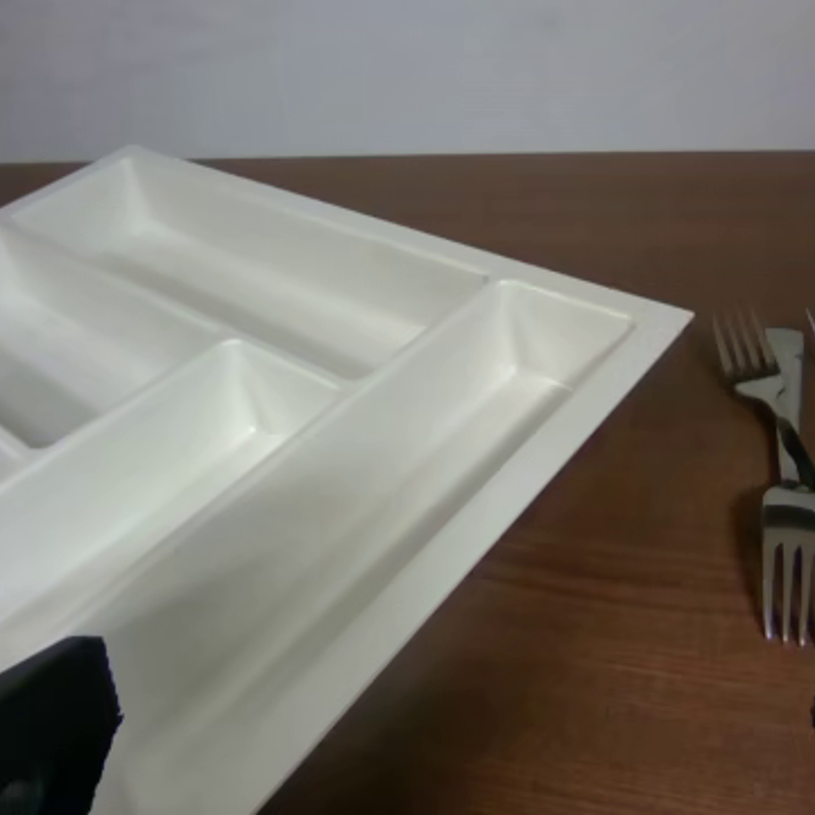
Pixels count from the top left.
Operator: Tell me which way, left or right, the TCP should go for the fork seen at (x=798, y=510).
(A) right
(B) left
Robot: A
Operator: What forward advance puts the fingertips level with the fork seen at (x=798, y=510)?
(A) 16.5 centimetres
(B) 11.4 centimetres
Robot: A
